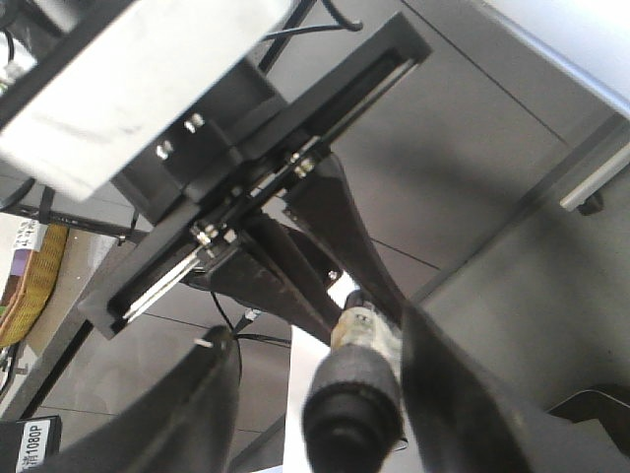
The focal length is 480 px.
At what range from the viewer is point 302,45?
80.7 centimetres

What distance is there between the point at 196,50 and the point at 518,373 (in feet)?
3.682

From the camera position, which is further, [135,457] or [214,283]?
[214,283]

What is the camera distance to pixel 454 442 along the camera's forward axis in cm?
7.2

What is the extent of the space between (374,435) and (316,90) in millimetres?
116

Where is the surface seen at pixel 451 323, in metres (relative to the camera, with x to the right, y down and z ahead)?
(0.351, 0.248, 1.226)

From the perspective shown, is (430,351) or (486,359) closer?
(430,351)

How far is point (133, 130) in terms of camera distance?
10.4 centimetres

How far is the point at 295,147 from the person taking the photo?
17.2cm

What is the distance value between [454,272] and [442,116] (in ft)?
1.584

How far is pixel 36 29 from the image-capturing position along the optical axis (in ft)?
0.546

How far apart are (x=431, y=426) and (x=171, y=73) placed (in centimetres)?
8.5

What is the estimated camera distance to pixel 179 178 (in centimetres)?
15.0

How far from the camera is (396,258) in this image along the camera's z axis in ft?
3.837

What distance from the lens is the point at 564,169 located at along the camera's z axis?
1.066 metres

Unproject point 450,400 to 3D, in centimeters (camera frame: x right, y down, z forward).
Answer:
(2.2, 2.8, 7.8)

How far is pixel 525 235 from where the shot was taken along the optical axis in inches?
45.68

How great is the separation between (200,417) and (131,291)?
4.66 inches

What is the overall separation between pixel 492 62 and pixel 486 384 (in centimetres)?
88.6

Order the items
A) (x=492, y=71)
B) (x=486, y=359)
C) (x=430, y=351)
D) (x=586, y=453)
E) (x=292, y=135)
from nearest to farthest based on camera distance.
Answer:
1. (x=586, y=453)
2. (x=430, y=351)
3. (x=292, y=135)
4. (x=492, y=71)
5. (x=486, y=359)

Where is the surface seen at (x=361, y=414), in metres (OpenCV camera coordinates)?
(0.010, 0.037, 0.094)

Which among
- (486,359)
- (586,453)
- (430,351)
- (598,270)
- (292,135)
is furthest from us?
(486,359)
